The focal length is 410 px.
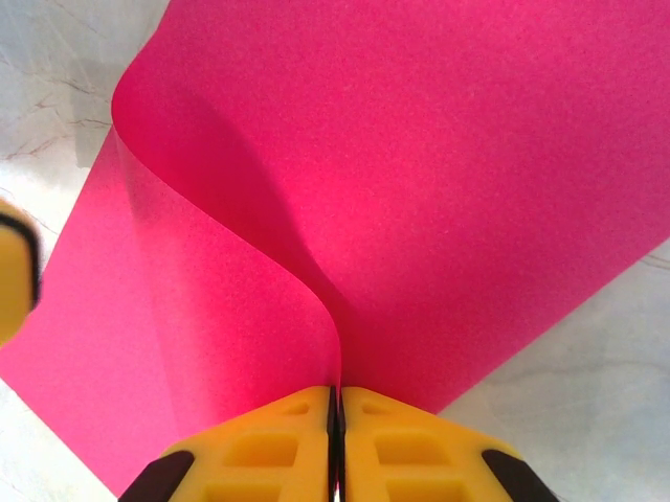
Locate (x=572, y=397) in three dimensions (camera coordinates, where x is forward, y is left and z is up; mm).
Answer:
(77, -46, -28)

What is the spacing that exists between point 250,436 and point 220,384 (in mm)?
34

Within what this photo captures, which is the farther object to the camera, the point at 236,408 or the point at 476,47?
the point at 236,408

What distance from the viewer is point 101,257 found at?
0.341 ft

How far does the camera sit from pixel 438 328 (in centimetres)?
8.0

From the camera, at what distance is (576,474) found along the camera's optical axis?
0.081 meters

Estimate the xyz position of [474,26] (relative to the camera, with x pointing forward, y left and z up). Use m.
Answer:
(0.065, -0.023, 0.036)

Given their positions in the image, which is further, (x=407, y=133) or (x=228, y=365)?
(x=228, y=365)

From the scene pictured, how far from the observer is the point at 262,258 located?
8.7cm

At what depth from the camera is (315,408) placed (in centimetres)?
7.7

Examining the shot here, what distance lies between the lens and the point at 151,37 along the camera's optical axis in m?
0.083

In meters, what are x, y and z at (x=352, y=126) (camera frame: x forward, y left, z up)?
(0.075, -0.004, 0.023)

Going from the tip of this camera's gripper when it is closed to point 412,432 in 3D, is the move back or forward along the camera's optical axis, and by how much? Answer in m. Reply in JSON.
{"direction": "back", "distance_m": 0.024}

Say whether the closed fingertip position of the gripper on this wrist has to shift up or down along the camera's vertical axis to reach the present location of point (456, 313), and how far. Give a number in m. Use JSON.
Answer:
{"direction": "up", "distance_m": 0.024}

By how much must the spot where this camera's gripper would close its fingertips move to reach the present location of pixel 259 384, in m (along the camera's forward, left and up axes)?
(0.003, 0.018, 0.004)

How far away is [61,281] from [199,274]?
4.7cm

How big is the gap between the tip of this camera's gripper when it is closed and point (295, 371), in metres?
0.012

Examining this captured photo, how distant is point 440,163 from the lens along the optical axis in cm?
7.2

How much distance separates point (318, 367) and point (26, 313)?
2.14 inches

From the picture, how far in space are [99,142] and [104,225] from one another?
0.065 ft

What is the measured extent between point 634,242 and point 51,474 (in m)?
0.176

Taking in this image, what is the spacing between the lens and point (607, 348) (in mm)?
73

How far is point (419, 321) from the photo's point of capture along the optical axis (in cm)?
8.1

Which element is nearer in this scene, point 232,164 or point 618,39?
point 618,39
